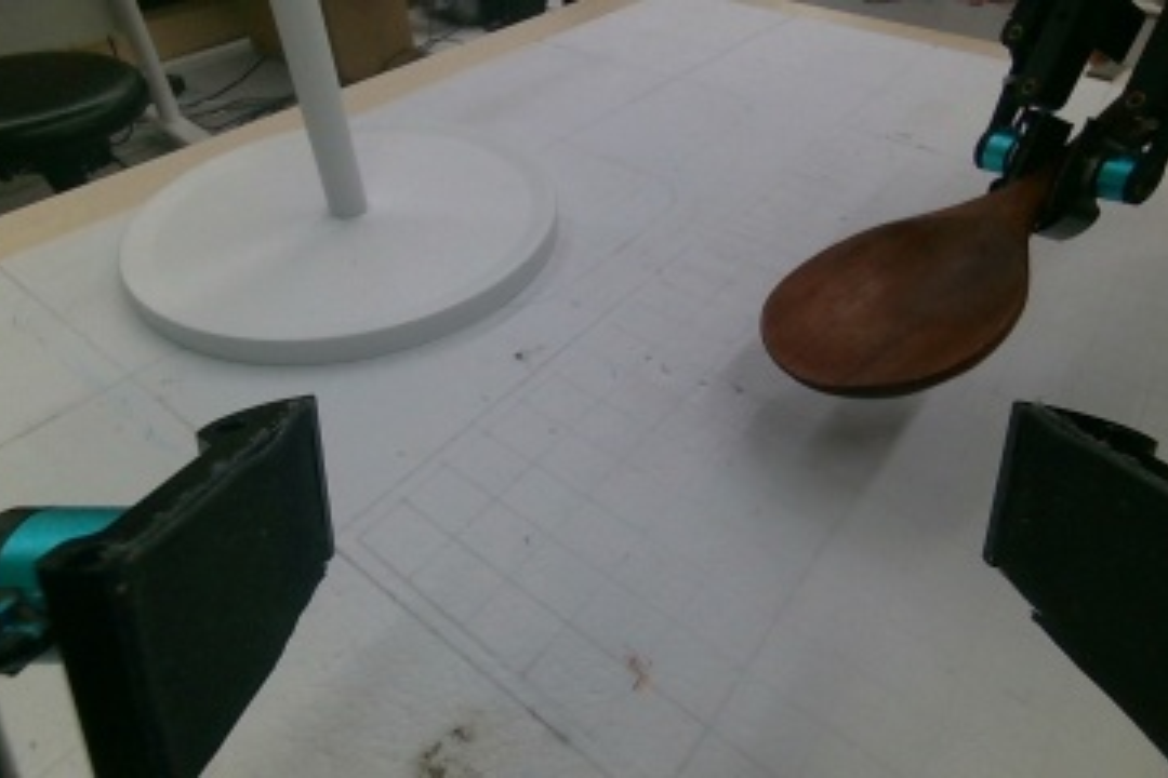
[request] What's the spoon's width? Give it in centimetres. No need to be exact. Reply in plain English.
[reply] The estimated width of the spoon is 9 centimetres.
